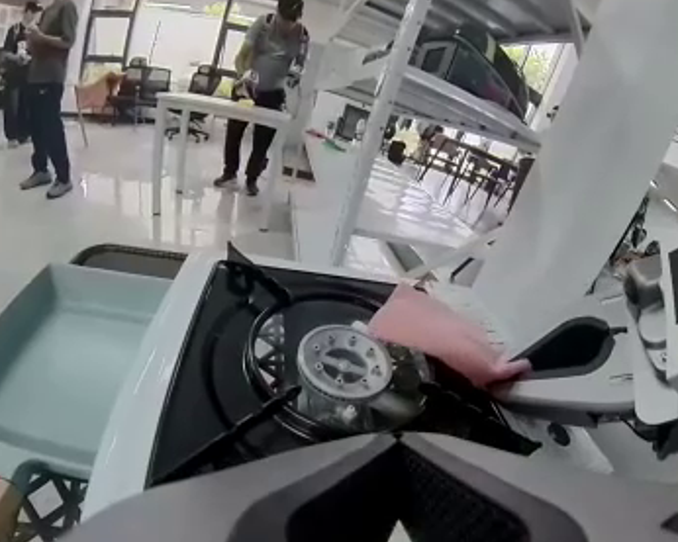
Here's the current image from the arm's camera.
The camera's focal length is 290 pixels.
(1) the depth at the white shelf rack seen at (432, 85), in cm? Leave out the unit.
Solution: 60.6
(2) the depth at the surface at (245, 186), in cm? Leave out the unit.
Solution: 270.9
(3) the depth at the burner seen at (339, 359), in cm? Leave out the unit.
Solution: 21.0
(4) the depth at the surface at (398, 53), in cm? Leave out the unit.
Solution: 54.2
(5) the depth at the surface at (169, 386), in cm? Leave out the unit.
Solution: 15.2
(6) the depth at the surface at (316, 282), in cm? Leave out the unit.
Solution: 27.8
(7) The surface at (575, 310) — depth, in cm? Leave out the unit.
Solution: 16.6
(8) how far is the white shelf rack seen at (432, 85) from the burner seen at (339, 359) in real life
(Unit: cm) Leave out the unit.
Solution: 67.2
